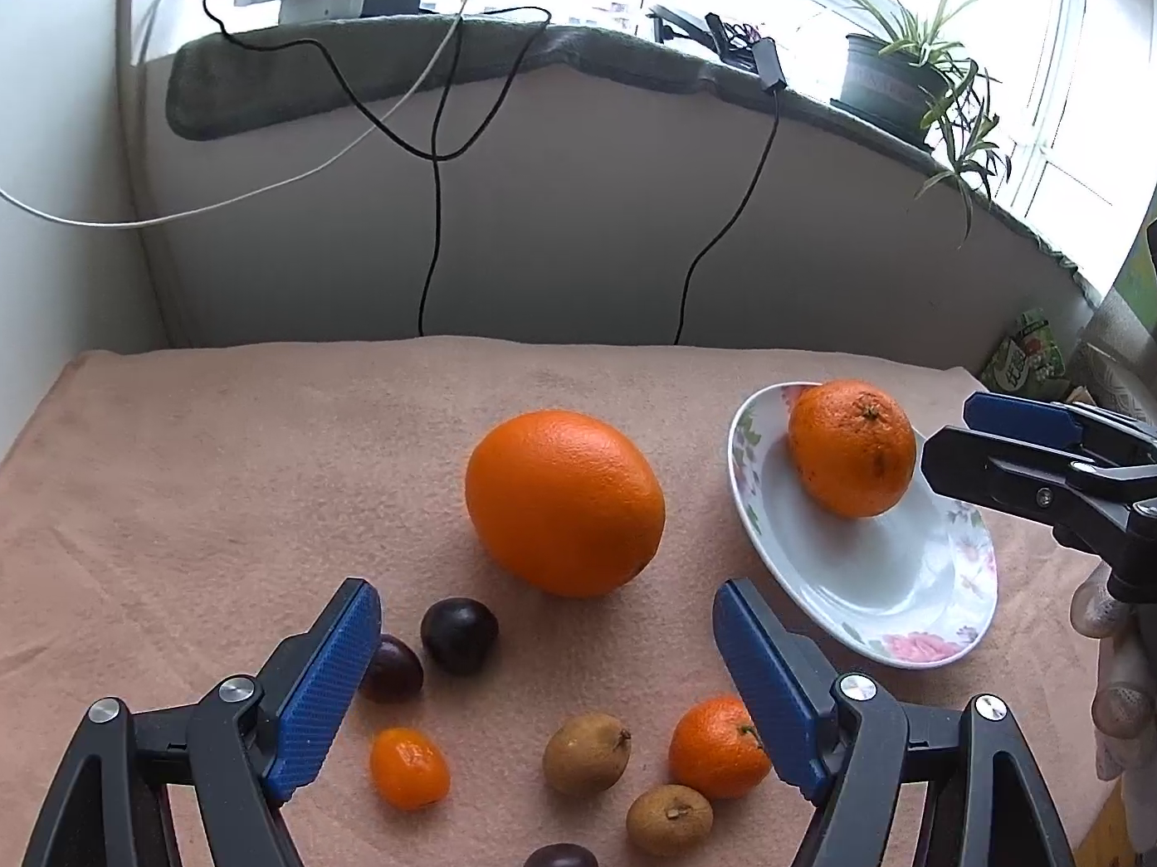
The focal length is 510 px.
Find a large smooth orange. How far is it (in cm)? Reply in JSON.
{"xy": [563, 500], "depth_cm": 16.4}
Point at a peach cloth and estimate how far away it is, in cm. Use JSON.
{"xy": [176, 512], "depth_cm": 18.7}
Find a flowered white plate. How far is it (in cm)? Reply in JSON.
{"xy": [900, 583], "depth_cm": 21.3}
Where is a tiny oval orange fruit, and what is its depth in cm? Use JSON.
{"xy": [407, 767], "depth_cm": 12.7}
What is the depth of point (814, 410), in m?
0.227
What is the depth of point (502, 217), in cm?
37.7
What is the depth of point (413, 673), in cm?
15.6
